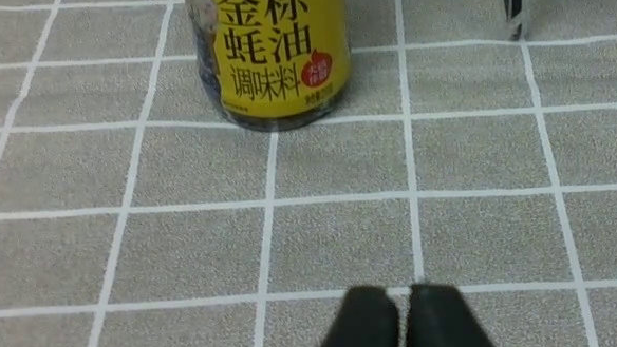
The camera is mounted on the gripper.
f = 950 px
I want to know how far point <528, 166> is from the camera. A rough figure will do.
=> Roughly 330 mm.
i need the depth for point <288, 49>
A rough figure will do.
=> Point <288, 49> sits about 323 mm away.
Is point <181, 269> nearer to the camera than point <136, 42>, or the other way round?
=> Closer: point <181, 269>
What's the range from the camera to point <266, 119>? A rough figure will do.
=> About 346 mm.
